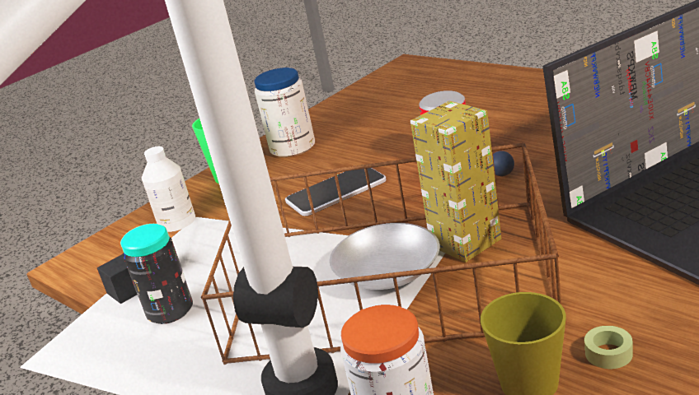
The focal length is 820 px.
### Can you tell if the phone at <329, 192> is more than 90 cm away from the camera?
yes

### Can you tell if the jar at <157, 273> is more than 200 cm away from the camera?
no

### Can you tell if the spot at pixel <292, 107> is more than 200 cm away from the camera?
no

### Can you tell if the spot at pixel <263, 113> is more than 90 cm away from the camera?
yes

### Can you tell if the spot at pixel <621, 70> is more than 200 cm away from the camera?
no

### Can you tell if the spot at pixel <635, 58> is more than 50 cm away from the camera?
yes

